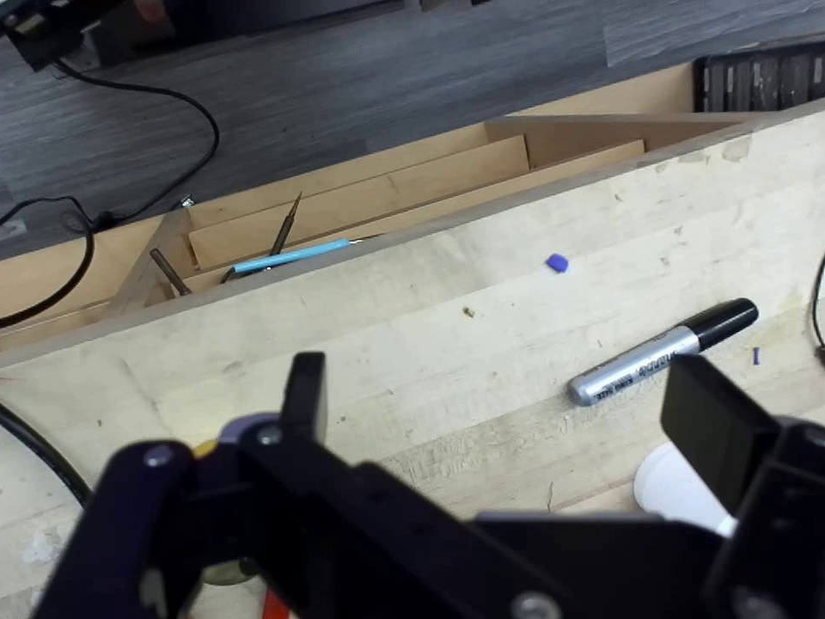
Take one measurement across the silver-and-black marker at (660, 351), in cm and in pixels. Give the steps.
Physical span ≈ 14.0 cm
Opposite edges: (572, 396), (753, 305)
Apparent span = sqrt((753 - 572)^2 + (396 - 305)^2) = 203 px
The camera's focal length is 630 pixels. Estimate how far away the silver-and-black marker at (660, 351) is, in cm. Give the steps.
Distance from the camera = focal length * physical span / apparent span = 630 * 14.0 / 203 = 43.4 cm
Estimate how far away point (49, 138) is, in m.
1.12
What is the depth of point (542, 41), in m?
1.26
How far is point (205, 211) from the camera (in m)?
1.07
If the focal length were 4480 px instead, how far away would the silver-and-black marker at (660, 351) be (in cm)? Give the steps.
Distance from the camera = focal length * physical span / apparent span = 4480 * 14.0 / 203 = 309.0 cm
